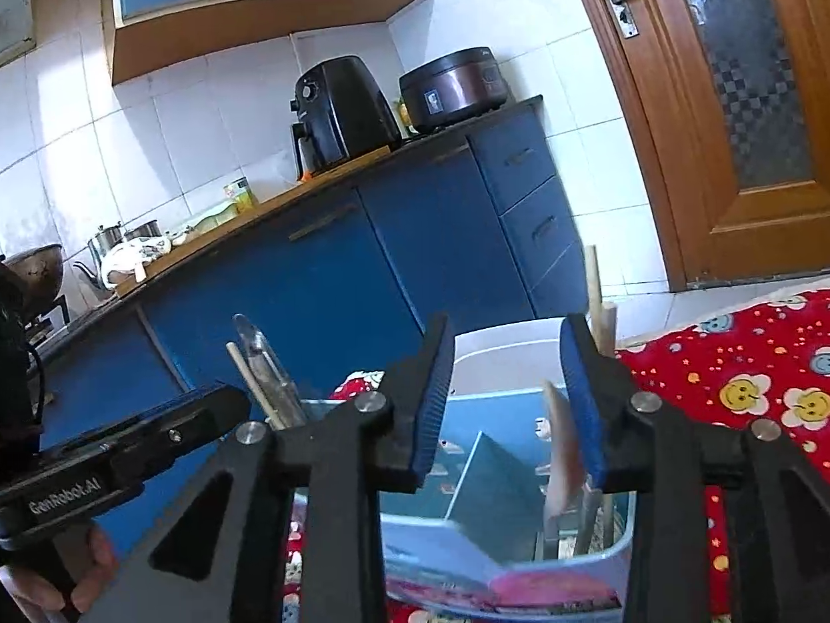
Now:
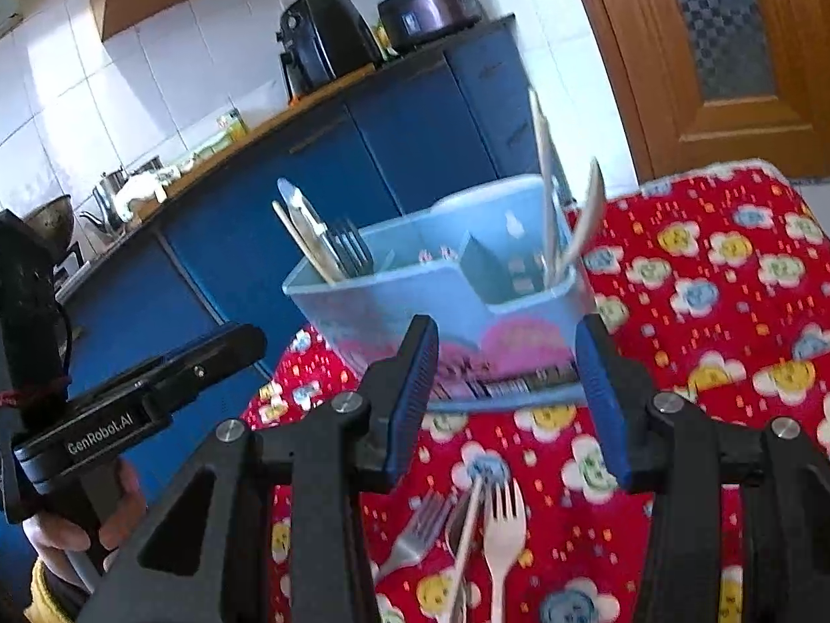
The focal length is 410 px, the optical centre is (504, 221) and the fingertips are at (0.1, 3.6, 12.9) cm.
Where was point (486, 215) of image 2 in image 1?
[505, 412]
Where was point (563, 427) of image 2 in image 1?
out of view
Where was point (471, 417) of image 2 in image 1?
[475, 620]
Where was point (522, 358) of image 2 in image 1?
[546, 597]
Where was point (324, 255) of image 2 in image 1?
[289, 411]
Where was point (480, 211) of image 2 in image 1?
[497, 405]
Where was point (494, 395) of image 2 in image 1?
[505, 613]
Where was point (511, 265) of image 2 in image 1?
[539, 470]
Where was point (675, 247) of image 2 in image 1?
[741, 406]
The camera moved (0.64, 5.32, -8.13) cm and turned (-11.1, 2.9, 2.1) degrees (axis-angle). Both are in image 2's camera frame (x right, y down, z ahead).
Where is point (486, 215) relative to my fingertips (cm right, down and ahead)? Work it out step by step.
Match in image 1: (505, 412)
Lens distortion: too large to triangulate
Depth by eye ≈ 25.4 cm
Right of the camera = (x − centre x) × depth ÷ focal length = (486 − 504) × 25.4 ÷ 410 = -1.1 cm
Down from the camera = (y − centre y) × depth ÷ focal length = (215 − 221) × 25.4 ÷ 410 = -0.4 cm
From the fingertips = (right, down, depth) − fingertips = (-1.1, -0.4, 25.4) − (0.1, 3.6, 12.9) = (-1.2, -4.0, 12.5) cm
Between the fingers? no
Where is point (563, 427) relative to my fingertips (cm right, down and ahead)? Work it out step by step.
Match in image 1: out of view, so can't triangulate
Depth by eye ≈ 22.4 cm
Right of the camera ≈ 3.5 cm
Down from the camera ≈ 12.5 cm
From the fingertips = (right, down, depth) − fingertips = (3.5, 12.5, 22.4) − (0.1, 3.6, 12.9) = (3.4, 8.9, 9.5) cm
Between the fingers? no
